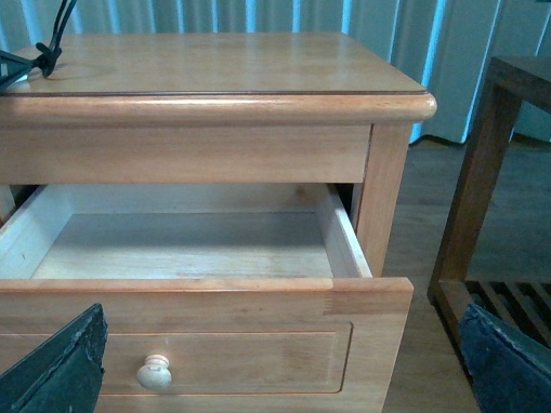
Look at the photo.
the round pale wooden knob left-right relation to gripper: Left
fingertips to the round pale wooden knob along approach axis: 138 millimeters
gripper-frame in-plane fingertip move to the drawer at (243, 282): 6 millimeters to the left, then 120 millimeters down
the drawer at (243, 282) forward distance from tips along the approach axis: 162 millimeters
